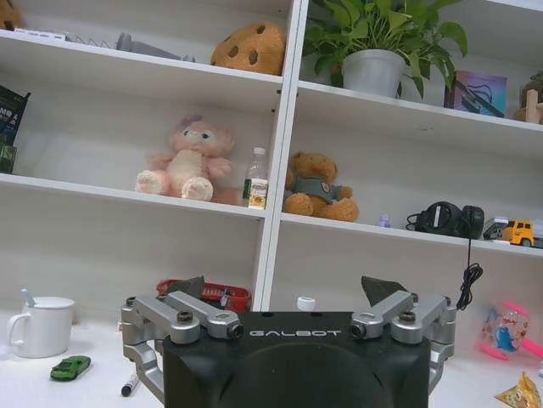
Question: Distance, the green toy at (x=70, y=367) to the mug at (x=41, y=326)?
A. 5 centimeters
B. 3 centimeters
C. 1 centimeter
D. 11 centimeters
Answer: D

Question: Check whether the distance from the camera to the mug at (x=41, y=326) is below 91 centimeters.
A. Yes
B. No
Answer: A

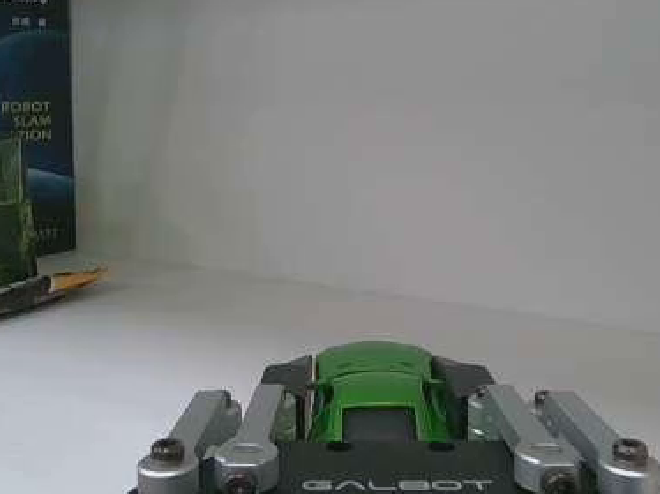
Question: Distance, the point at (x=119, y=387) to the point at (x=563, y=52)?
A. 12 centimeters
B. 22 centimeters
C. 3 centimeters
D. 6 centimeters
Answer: B

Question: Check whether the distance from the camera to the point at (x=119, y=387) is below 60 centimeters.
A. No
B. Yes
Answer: B

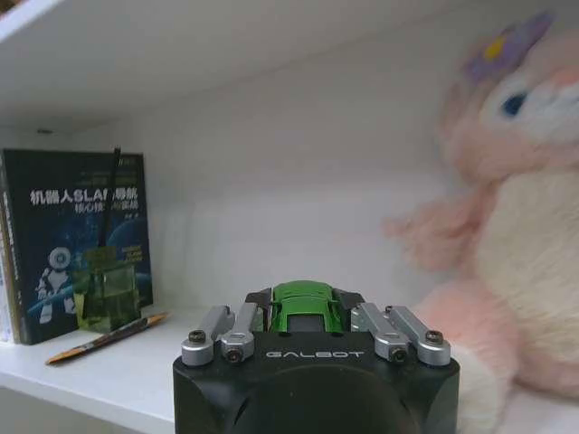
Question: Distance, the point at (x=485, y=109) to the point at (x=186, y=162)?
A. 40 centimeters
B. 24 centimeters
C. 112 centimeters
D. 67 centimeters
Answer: A

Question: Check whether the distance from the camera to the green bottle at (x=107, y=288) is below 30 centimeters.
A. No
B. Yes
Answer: A

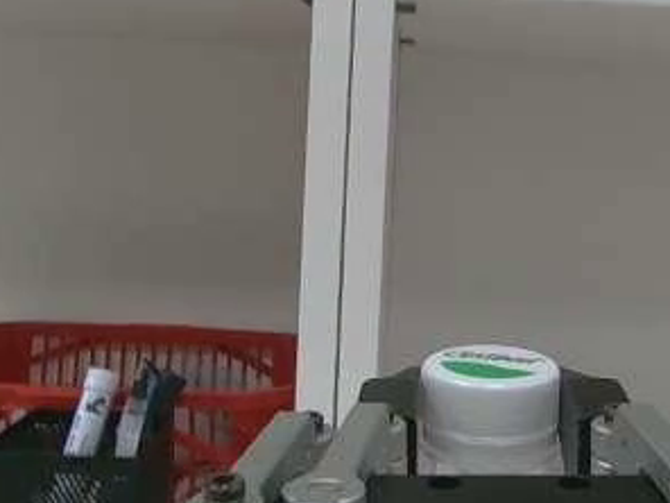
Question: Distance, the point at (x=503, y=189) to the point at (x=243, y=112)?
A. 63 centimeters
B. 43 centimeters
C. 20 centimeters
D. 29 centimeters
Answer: C

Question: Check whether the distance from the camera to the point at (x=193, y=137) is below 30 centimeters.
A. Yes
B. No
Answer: B

